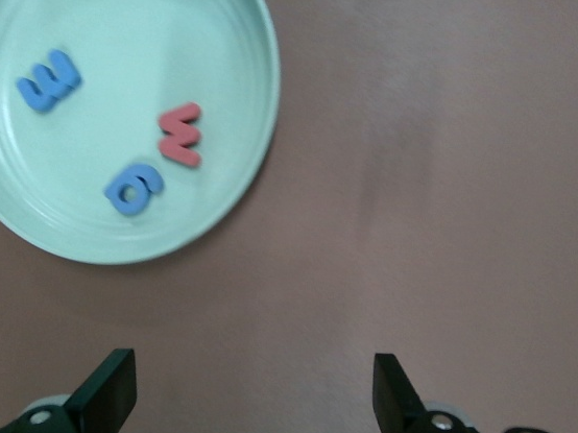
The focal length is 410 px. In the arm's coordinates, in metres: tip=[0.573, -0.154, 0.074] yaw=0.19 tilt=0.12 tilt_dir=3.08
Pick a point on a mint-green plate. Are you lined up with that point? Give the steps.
Mint-green plate: at (248, 38)
Going straight down, the gripper lands at: (279, 314)
Gap right in the image ≈ -0.013 m
Gap up in the image ≈ 0.160 m
Image right, in the arm's axes = (cos(yaw), sin(yaw)) = (cos(0.19), sin(0.19)) = (0.982, 0.189)
Image up, in the arm's axes = (-sin(yaw), cos(yaw)) = (-0.189, 0.982)
Move = gap right × image right + gap up × image up = -0.013 × (0.982, 0.189) + 0.160 × (-0.189, 0.982) = (-0.043, 0.155) m
Target = tip + move = (0.573, -0.154) + (-0.043, 0.155) = (0.530, 0.001) m
Length of the move = √((-0.043)² + 0.155²) = 0.161 m
Lined up (within 0.02 m)? 0.161 ≥ 0.02, so no
